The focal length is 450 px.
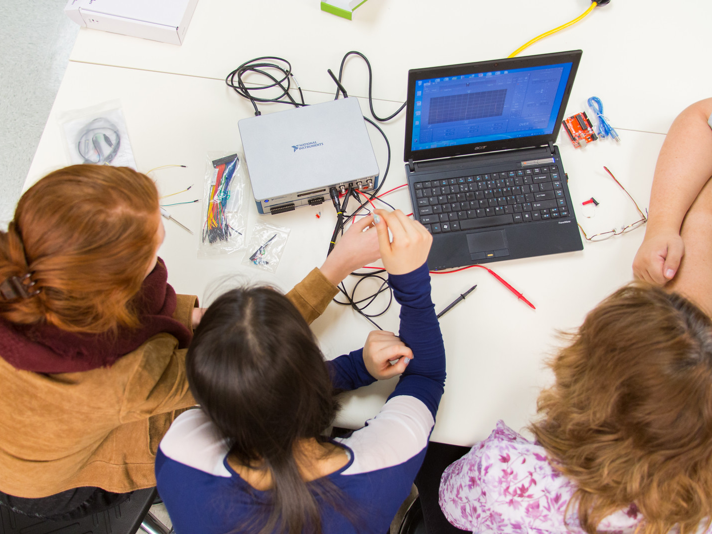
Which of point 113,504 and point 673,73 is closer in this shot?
point 113,504

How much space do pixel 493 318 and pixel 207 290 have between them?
1.98 feet

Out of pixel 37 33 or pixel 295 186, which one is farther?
pixel 37 33

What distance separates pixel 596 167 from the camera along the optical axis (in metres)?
1.06

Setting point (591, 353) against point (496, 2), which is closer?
point (591, 353)

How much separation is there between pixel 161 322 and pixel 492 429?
637 mm

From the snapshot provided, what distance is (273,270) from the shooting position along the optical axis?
3.21 ft

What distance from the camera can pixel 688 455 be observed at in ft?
2.03

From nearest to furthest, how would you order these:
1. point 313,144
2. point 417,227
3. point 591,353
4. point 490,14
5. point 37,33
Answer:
point 591,353
point 417,227
point 313,144
point 490,14
point 37,33

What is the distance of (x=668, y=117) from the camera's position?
110 centimetres

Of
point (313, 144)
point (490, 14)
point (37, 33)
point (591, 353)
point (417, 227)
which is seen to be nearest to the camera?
point (591, 353)

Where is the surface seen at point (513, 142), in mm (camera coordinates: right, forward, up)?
(348, 1019, 276)

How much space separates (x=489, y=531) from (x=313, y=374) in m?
0.44

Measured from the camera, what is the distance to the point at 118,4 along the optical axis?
3.53 feet

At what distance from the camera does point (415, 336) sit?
0.84 metres

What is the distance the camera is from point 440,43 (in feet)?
3.78

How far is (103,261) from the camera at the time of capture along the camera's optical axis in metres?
0.60

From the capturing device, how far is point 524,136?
39.9 inches

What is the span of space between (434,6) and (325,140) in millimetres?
520

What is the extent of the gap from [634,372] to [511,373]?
30cm

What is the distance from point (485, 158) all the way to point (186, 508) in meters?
0.90

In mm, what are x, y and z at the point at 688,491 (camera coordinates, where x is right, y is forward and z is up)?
(462, 648, -313)

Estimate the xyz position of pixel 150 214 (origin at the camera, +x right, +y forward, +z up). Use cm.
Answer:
(-31, 67, 8)
